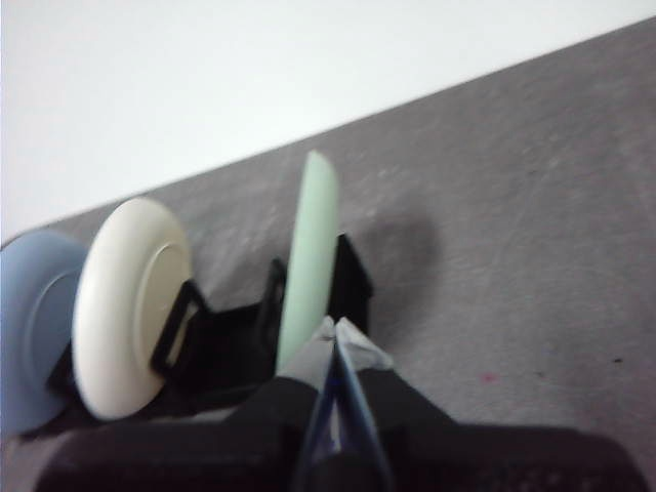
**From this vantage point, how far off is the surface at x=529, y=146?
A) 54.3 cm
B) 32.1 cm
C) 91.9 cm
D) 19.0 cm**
A) 54.3 cm

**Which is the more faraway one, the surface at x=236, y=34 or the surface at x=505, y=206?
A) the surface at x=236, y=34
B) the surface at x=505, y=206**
A) the surface at x=236, y=34

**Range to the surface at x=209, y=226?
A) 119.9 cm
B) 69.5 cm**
B) 69.5 cm

